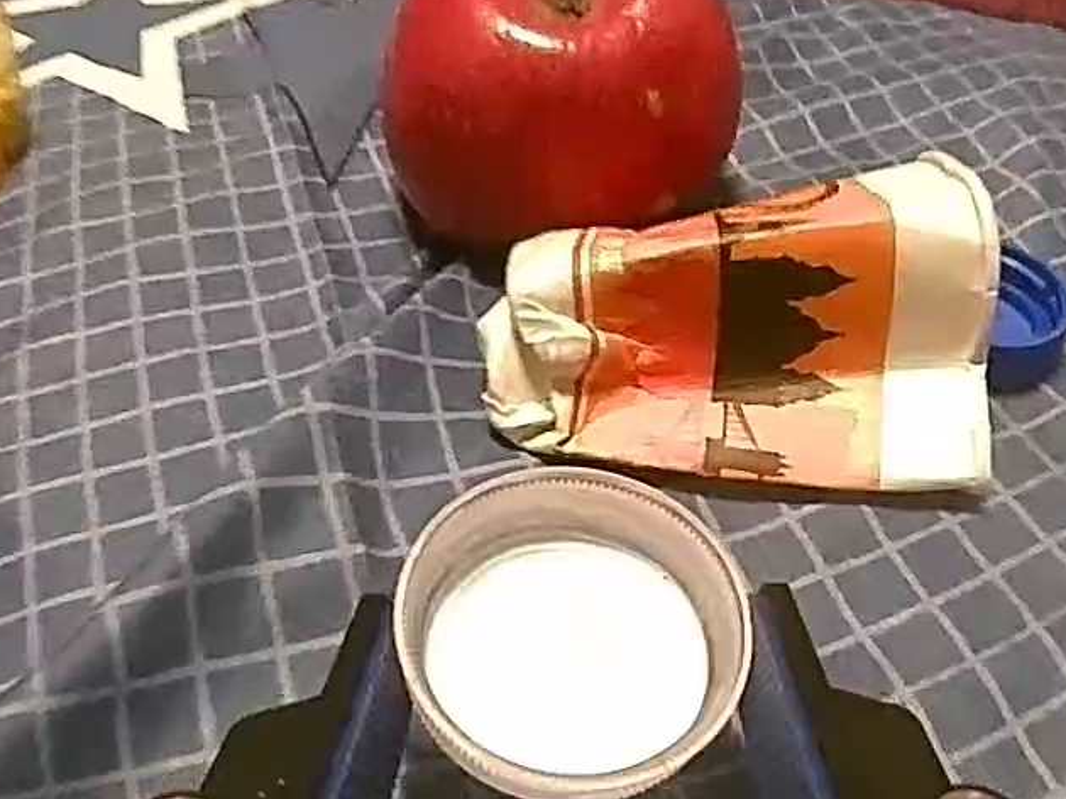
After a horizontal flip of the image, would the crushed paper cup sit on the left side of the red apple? Yes.
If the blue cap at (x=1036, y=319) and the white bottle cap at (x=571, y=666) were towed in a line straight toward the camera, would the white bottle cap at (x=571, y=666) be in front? Yes.
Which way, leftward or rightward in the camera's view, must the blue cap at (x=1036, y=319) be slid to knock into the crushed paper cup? Leftward.
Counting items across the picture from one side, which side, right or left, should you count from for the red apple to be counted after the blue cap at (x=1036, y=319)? Right.
